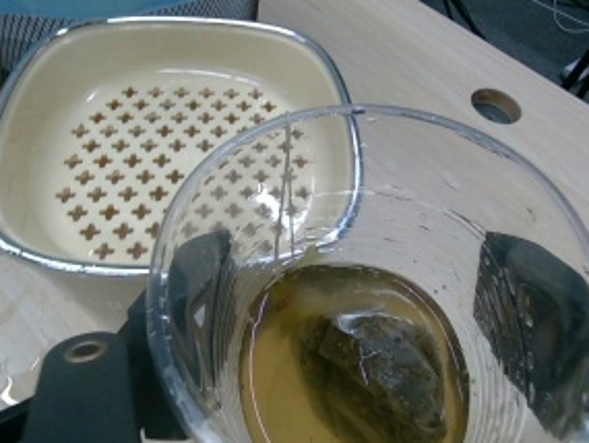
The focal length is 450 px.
Which of pixel (583, 40) and the cream strainer bowl at (158, 139) is at the front, depth-wise? Answer in a sentence.
The cream strainer bowl at (158, 139) is the nearer one.
depth check: pixel (211, 127) vs pixel (94, 326), which is farther
Tell me briefly.
Pixel (94, 326), by depth.
Is pixel (60, 100) nearer to the camera than pixel (490, 21), or the other way round? Answer in a sentence.
Pixel (60, 100) sits closer.
Nearer to camera: pixel (412, 34), or pixel (96, 119)? Answer in a sentence.
Pixel (96, 119) is in front.
What is the distance between pixel (94, 326) and the cream strainer bowl at (158, 139), measured point to point? I need it in cm. Tell me briefly.
Best guess: 12.2 cm.
what is distance between pixel (490, 21) and pixel (412, 34)
I need it in cm. Answer in a sentence.
It comes to 154.0 cm.
